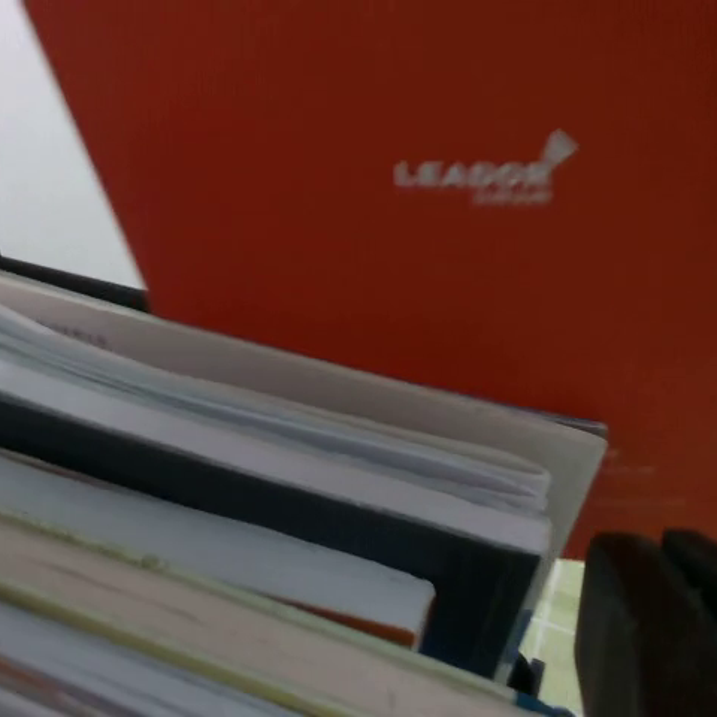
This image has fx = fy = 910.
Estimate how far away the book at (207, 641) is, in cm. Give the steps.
Actual size ≈ 2.5 cm
Edges: (196, 671), (227, 587)
Size in pixels = √((227 - 196)² + (671 - 587)²) = 90 px
Distance from the camera = focal length × actual size / size in pixels = 910 × 2.5 / 90 = 25.3 cm
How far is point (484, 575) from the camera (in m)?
0.259
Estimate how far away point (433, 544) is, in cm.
25.8
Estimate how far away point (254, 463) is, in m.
0.268
